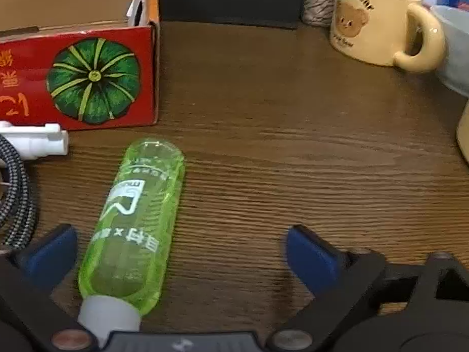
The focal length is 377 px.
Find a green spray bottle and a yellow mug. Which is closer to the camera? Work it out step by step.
Green spray bottle: pixel (135, 226), depth ≈ 14.4 cm
Yellow mug: pixel (380, 24), depth ≈ 31.9 cm
Depths: 14.4 < 31.9
Answer: green spray bottle
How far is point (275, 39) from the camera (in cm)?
39.1
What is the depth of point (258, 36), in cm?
39.5
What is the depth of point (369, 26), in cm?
32.6
